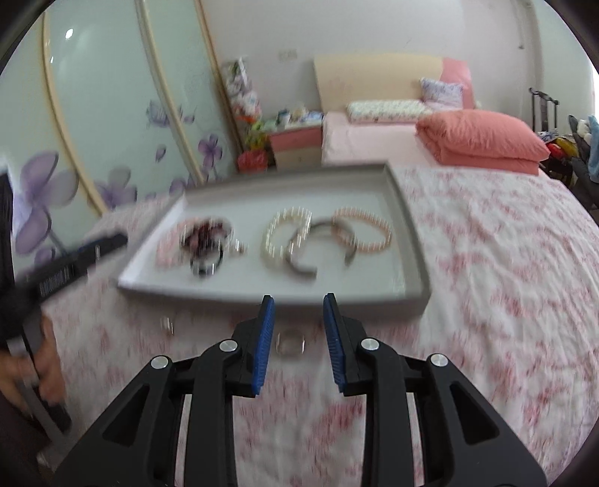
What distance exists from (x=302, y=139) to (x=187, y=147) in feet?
3.00

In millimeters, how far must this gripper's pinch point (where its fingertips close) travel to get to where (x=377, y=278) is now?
86

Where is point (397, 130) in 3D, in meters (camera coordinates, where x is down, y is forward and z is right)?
(-0.740, 1.289, 0.644)

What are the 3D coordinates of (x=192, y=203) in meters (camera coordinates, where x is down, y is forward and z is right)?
(-0.066, 0.354, -0.179)

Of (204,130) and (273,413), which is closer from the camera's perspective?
(273,413)

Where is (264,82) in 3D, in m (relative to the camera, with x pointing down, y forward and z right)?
(-1.473, 1.735, -0.322)

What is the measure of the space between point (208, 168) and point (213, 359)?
1.84 meters

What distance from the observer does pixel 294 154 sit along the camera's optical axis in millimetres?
1853

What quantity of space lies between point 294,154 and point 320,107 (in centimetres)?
55.2

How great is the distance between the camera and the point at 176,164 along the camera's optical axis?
1.31 m

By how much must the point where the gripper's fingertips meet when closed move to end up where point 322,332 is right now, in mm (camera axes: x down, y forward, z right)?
(29, 33, 16)

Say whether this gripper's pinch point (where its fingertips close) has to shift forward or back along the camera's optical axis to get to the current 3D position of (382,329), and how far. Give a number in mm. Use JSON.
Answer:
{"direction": "forward", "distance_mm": 23}

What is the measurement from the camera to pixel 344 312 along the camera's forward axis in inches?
5.79

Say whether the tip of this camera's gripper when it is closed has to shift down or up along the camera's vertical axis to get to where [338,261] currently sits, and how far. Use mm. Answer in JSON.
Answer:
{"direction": "up", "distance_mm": 20}

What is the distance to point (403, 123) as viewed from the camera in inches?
54.22

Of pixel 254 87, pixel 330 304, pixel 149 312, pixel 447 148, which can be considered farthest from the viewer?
pixel 254 87

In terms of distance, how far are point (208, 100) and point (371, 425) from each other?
2134 millimetres

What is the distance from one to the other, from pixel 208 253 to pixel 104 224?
45.0 centimetres

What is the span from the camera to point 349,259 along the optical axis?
199mm

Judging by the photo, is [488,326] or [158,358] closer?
[158,358]

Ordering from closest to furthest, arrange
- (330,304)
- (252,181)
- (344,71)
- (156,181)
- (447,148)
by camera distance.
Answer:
(330,304) < (252,181) < (447,148) < (156,181) < (344,71)

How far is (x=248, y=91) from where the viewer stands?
165.1 centimetres

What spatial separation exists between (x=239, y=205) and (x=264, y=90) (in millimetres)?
2013

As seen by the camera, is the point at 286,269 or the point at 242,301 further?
the point at 286,269

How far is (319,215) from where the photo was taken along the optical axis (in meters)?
0.27

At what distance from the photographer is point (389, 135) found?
123.6 cm

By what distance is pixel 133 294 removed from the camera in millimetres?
199
